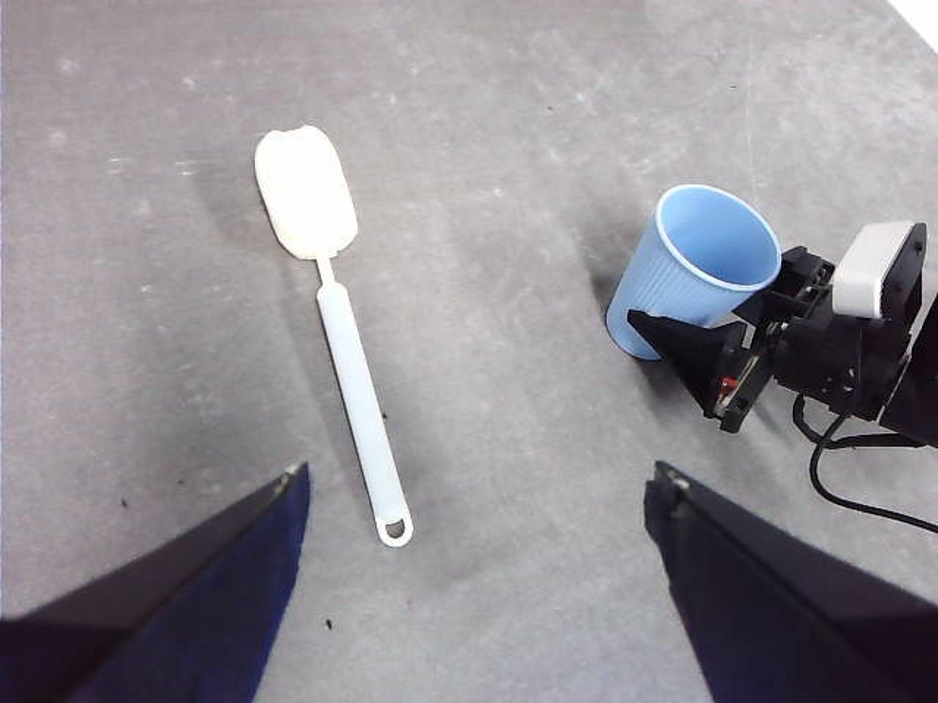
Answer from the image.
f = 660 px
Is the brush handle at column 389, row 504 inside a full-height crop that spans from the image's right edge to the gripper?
No
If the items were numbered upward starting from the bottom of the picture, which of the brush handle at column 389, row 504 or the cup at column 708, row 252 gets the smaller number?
The brush handle
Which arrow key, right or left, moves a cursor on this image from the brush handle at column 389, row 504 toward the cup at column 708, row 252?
Right
